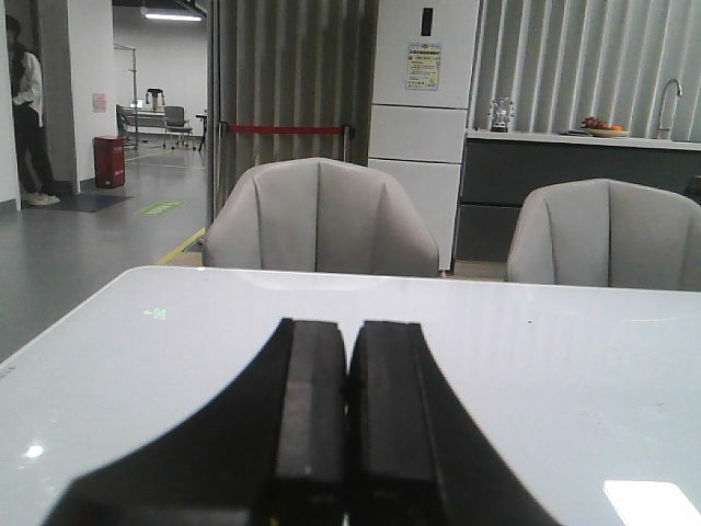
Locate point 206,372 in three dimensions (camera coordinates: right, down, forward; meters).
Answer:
(-0.155, 0.142, 0.575)

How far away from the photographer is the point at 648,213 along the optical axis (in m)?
1.114

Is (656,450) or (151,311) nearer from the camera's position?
(656,450)

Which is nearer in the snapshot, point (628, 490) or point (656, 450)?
point (628, 490)

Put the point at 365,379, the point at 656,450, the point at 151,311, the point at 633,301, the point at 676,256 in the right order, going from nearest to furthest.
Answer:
1. the point at 365,379
2. the point at 656,450
3. the point at 151,311
4. the point at 633,301
5. the point at 676,256

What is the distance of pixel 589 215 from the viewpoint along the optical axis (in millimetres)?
1130

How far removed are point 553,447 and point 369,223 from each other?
2.506ft

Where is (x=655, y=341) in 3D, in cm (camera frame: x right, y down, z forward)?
(40.4, 13.6, 72.0)

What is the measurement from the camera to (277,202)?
3.884ft

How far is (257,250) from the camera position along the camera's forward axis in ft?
3.775

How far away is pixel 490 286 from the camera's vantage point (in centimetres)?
91.2

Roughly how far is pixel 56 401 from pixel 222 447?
51.8 cm

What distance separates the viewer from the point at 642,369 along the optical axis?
633 mm

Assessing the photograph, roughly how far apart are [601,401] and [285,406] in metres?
0.561

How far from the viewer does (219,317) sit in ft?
2.366

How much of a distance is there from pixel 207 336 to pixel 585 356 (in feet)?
1.517

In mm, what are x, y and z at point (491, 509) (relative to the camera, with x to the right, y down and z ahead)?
(17, 33, 66)

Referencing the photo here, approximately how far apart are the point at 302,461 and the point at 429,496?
0.017 meters

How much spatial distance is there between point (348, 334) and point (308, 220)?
1.837 feet

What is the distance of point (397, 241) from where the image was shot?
1.150m

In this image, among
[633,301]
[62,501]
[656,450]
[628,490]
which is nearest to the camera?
[62,501]

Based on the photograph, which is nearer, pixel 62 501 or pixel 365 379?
pixel 62 501

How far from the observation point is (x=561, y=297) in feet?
2.864
